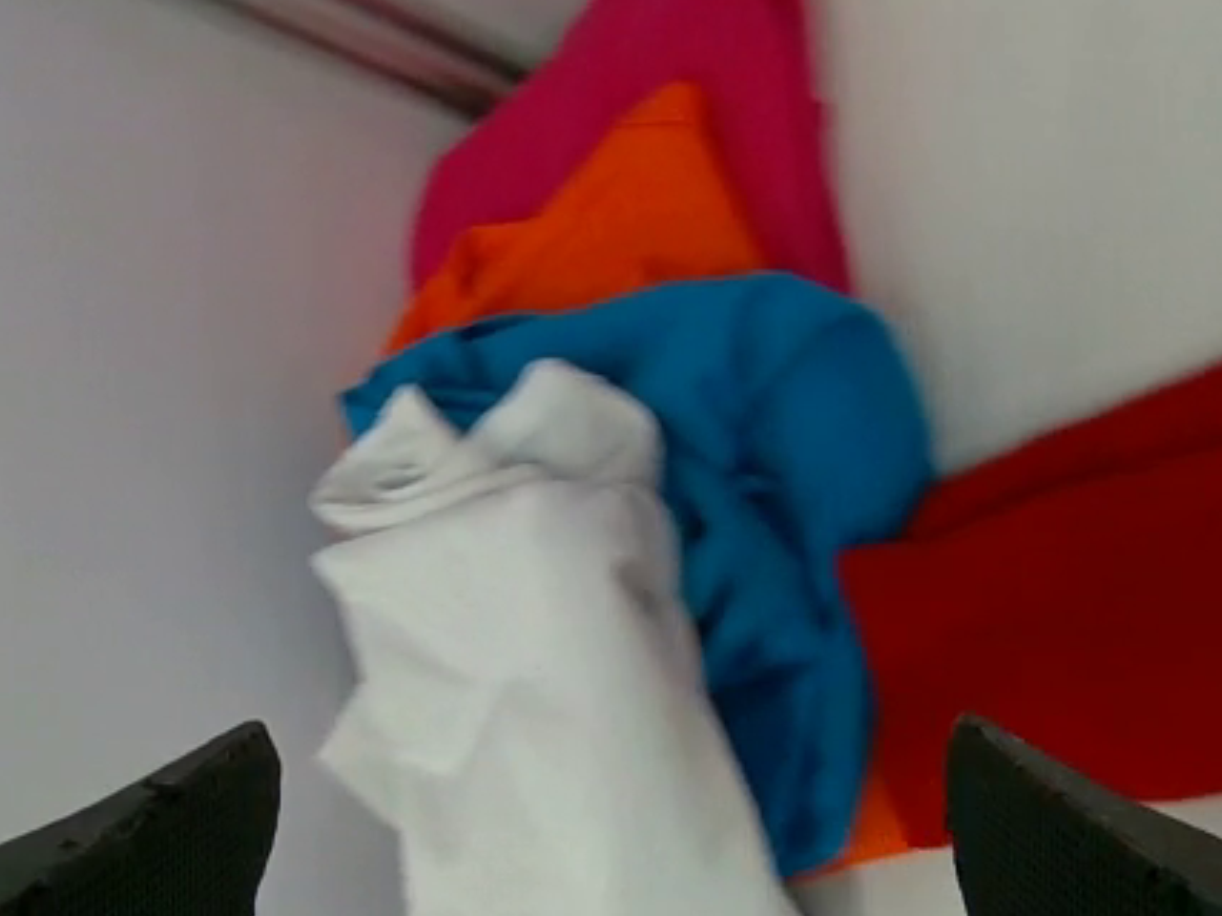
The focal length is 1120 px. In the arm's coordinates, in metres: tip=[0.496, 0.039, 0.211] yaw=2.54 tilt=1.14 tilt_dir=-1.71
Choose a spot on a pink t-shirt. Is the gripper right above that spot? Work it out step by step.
Pink t-shirt: pixel (708, 12)
Going straight down, the gripper lands at: (1124, 712)
Offset right in the image ≈ -0.109 m
Offset up in the image ≈ 0.220 m
Image right, in the arm's axes = (cos(yaw), sin(yaw)) = (cos(2.54), sin(2.54)) = (-0.824, 0.566)
Image up, in the arm's axes = (-sin(yaw), cos(yaw)) = (-0.566, -0.824)
Move = offset right * image right + offset up * image up = -0.109 * (-0.824, 0.566) + 0.220 * (-0.566, -0.824) = (-0.035, -0.243) m
Goal = tip + move = (0.496, 0.039) + (-0.035, -0.243) = (0.461, -0.204) m
Distance to move = sqrt((-0.035)^2 + (-0.243)^2) = 0.246 m
Lined up (within 0.02 m)? 0.246 >= 0.02, so no
